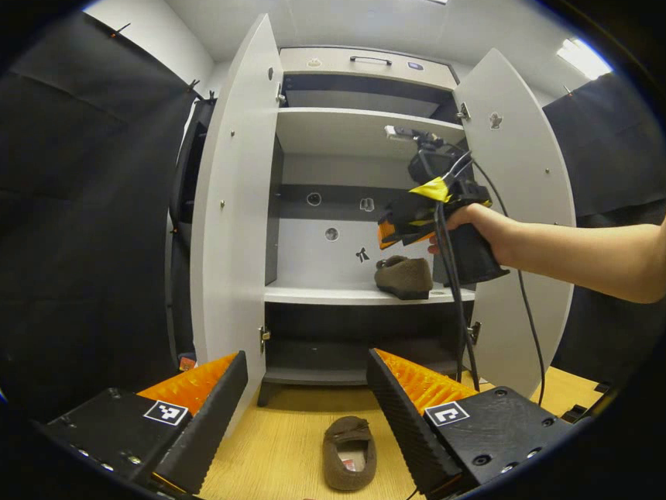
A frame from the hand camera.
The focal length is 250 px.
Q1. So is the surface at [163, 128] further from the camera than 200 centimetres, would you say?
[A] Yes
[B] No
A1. [B]

